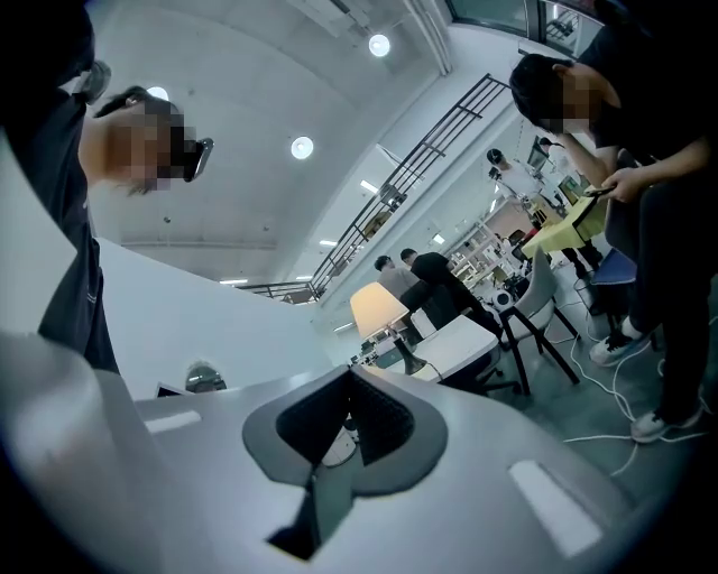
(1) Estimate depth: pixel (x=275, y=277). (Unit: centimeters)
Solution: 627 cm.
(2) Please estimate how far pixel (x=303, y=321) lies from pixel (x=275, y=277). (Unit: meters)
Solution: 4.27 m.
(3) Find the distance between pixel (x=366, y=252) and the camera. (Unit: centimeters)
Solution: 388 cm.
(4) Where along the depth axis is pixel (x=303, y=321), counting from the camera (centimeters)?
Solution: 273 cm.
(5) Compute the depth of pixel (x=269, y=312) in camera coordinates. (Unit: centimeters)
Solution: 241 cm.
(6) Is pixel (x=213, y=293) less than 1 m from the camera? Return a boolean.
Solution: False
